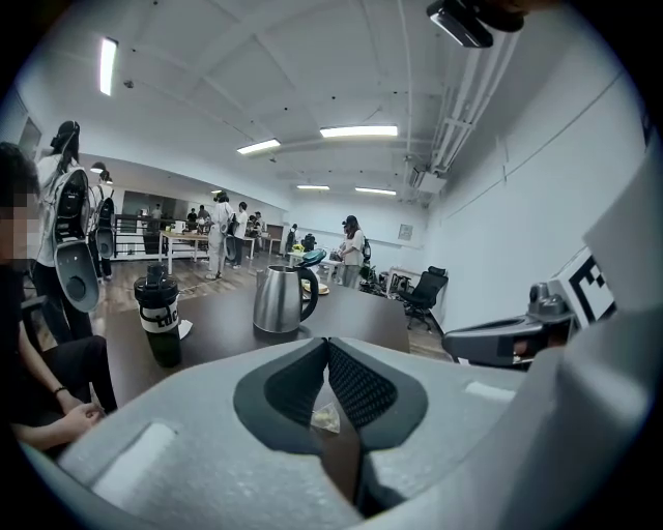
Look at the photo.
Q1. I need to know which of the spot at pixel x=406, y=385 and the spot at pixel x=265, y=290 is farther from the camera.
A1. the spot at pixel x=265, y=290

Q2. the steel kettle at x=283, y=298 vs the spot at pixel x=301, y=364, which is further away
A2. the steel kettle at x=283, y=298

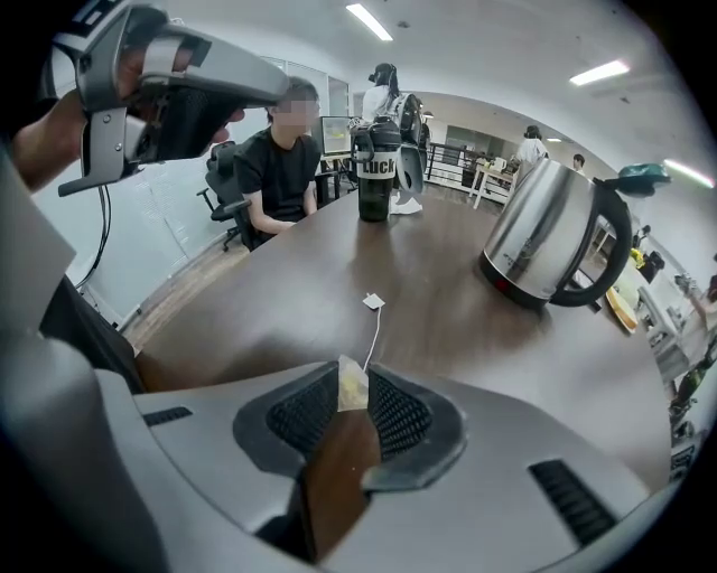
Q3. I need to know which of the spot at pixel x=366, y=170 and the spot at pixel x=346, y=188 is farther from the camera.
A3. the spot at pixel x=346, y=188

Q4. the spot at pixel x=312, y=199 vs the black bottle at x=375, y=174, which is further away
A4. the spot at pixel x=312, y=199

